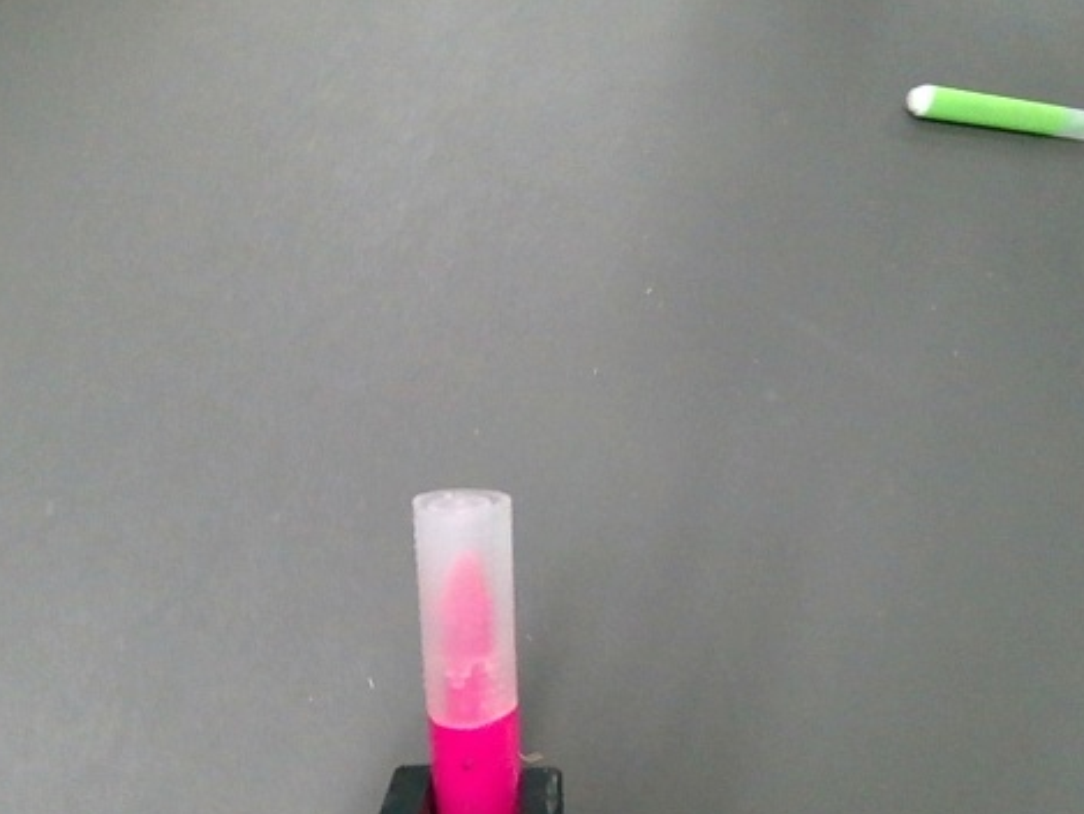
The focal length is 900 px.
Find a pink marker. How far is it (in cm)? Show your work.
Position in the image: (465, 526)
Edge pixels: (435, 780), (516, 777)
Apparent span = sqrt((516 - 435)^2 + (780 - 777)^2) = 81 px
Real span ≈ 1.3 cm
Depth = focal length * real span / apparent span = 900 * 1.3 / 81 = 14.4 cm
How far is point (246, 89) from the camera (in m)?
0.372
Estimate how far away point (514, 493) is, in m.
0.350
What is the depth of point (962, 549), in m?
0.403
